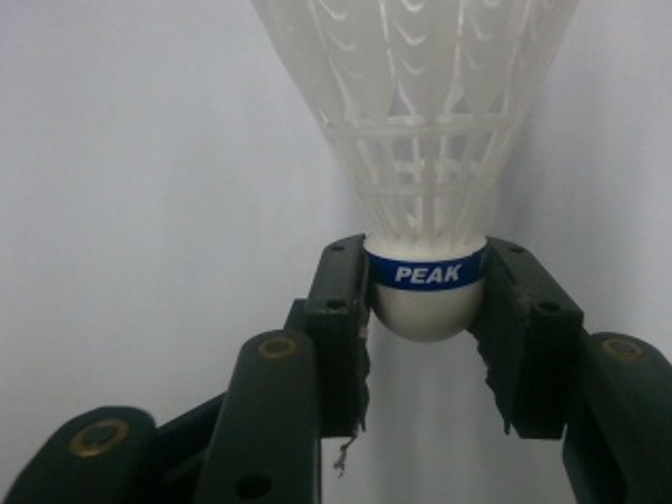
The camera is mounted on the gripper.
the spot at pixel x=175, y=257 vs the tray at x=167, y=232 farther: No tray in view
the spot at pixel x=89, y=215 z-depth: 14.3 cm
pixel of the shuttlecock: x=427, y=158
